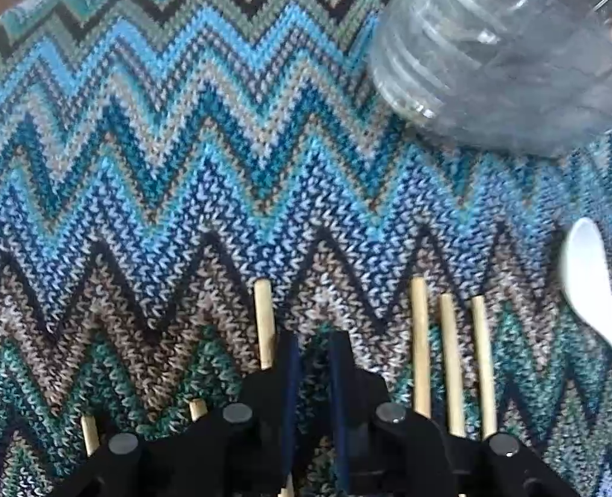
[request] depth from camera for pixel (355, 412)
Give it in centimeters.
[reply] From the lens, pixel (355, 412) is about 8.3 cm away.
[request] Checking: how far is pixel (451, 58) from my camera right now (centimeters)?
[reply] Pixel (451, 58) appears at a camera distance of 10.9 cm.
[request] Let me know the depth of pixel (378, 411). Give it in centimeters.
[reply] From where the picture was taken, pixel (378, 411) is about 8.1 cm away.
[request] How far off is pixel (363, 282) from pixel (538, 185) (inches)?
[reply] The straight-line distance between pixel (538, 185) and pixel (363, 282) is 4.4 in.
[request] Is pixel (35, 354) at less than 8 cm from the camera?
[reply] no
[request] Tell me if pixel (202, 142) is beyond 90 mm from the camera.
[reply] yes
